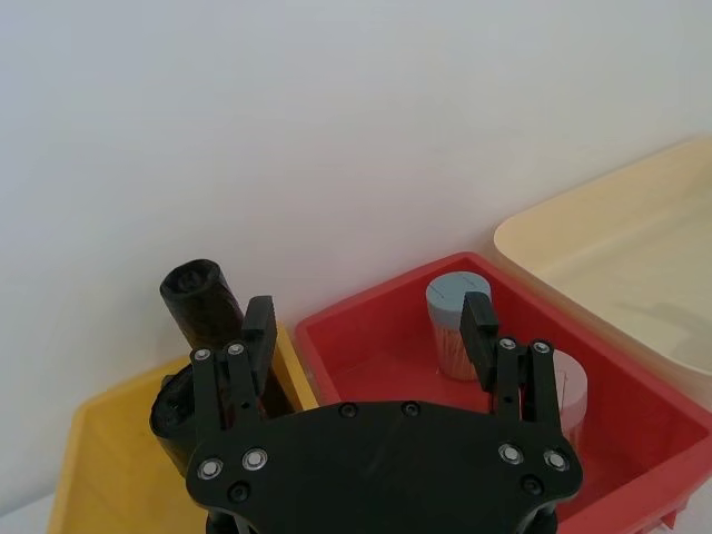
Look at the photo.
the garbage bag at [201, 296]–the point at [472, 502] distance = 22.3 cm
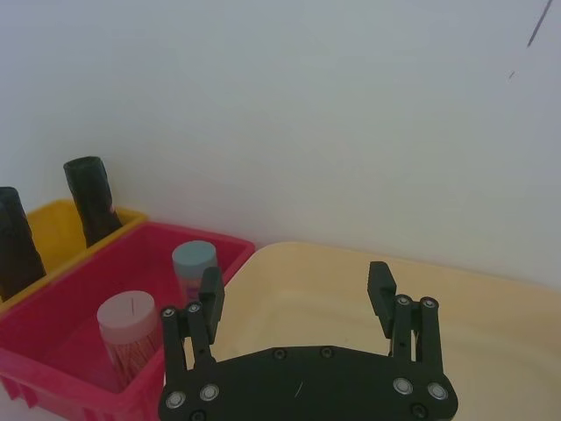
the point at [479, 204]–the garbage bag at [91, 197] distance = 45.5 cm
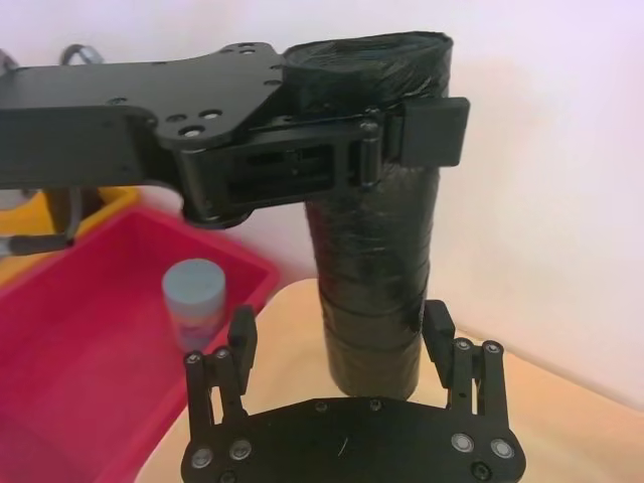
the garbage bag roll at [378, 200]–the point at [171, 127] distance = 6.1 cm
